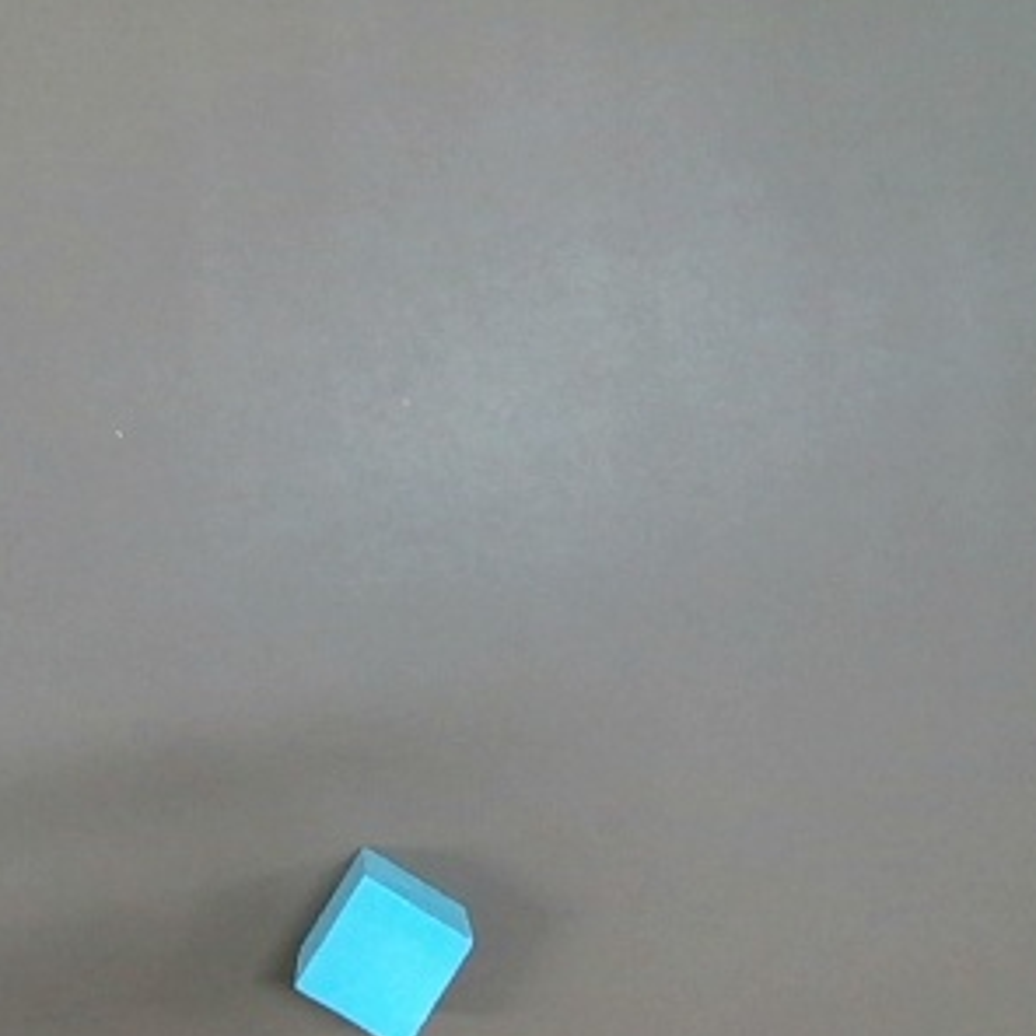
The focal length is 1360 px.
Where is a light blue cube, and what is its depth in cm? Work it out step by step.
Position in the image: (386, 946)
Edge pixels: (322, 912), (447, 989)
Size in the image = √((447 - 322)² + (989 - 912)²) = 147 px
Real size ≈ 6.6 cm
Distance from the camera = focal length · real size / size in the image = 1360 · 6.6 / 147 = 61.1 cm
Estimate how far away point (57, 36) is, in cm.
63.2
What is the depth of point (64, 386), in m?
0.643
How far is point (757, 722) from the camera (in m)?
0.660
